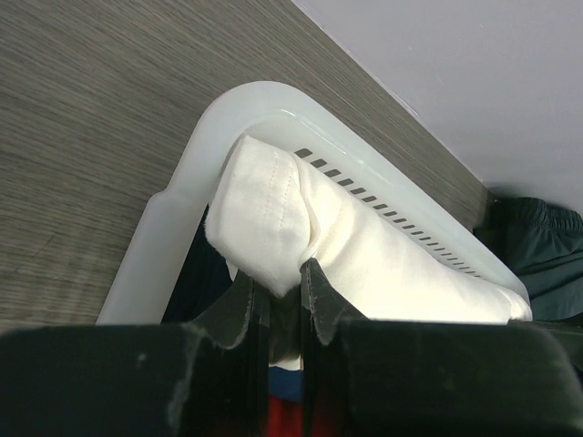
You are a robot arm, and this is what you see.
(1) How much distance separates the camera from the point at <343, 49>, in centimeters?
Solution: Maybe 31.6cm.
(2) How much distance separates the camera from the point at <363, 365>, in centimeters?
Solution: Maybe 3.7cm.
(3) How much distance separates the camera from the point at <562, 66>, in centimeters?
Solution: Maybe 26.8cm.
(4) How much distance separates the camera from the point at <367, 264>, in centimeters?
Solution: Maybe 16.6cm.
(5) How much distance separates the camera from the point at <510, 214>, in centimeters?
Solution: Maybe 48.7cm.
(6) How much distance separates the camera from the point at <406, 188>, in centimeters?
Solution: Maybe 19.6cm.
